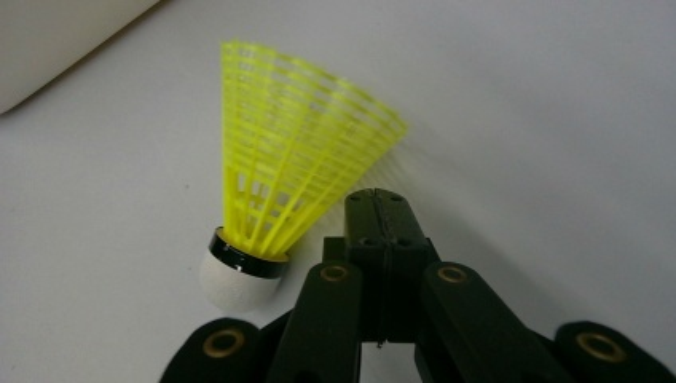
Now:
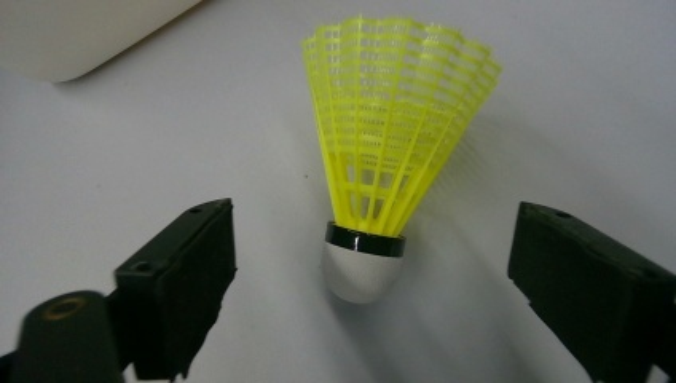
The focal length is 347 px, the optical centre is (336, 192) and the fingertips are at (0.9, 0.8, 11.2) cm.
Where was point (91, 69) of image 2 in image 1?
[21, 100]
